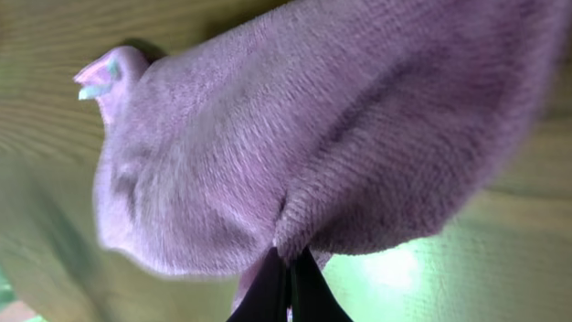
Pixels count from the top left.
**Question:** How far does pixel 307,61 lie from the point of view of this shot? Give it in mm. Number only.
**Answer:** 117

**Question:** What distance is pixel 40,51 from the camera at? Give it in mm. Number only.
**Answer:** 256

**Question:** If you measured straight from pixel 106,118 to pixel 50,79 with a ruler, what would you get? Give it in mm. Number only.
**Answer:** 101

